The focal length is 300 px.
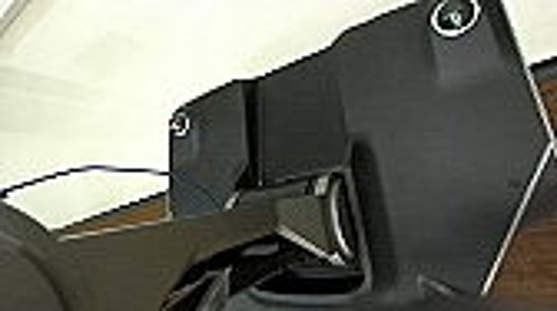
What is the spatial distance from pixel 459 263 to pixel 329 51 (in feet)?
1.272

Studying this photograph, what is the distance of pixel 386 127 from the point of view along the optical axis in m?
0.424

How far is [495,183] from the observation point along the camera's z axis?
1.152 feet

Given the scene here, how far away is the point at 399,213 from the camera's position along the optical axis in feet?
1.298

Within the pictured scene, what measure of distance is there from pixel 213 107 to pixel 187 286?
1.599 feet

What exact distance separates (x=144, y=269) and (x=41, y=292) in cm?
5.0

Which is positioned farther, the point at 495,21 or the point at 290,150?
the point at 290,150

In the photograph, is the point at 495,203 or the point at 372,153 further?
the point at 372,153

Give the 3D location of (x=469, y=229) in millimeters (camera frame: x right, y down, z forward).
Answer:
(229, 90, 358)

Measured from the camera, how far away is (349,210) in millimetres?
395

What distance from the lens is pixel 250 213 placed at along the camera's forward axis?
0.911 feet

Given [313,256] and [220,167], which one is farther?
[220,167]

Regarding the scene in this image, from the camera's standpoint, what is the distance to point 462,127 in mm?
381

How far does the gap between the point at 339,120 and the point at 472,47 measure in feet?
0.658

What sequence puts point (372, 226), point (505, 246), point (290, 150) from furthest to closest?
point (290, 150)
point (372, 226)
point (505, 246)

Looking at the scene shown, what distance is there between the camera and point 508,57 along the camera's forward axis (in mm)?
364

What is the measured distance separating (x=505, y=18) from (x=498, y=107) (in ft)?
0.370

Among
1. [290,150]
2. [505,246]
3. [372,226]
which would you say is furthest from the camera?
[290,150]

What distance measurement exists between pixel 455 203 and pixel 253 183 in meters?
0.325

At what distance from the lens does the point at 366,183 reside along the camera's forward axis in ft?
1.379

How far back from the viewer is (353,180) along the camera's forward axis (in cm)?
40.0

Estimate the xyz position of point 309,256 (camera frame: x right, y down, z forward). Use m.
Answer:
(0.037, 0.116, 0.343)

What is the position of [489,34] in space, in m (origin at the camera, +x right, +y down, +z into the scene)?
(0.266, -0.153, 0.378)
